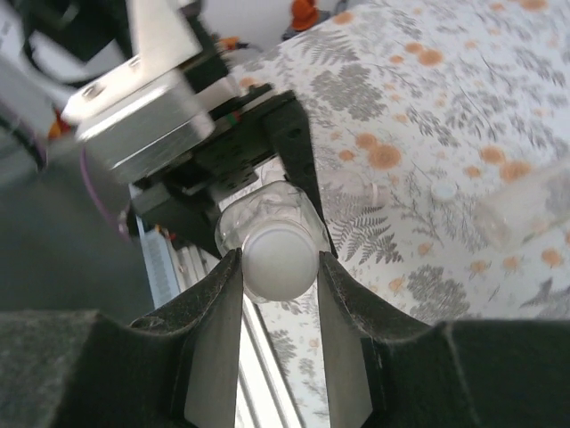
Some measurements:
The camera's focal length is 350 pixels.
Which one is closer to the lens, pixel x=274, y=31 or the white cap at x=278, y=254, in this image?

It's the white cap at x=278, y=254.

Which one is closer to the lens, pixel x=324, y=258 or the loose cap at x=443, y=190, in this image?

It's pixel x=324, y=258.

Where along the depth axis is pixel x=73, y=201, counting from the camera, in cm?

63.3 cm or so.

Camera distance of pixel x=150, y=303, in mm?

Somewhere near 491 mm.

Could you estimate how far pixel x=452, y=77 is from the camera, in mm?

Its depth is about 561 mm.

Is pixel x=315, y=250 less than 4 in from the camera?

no

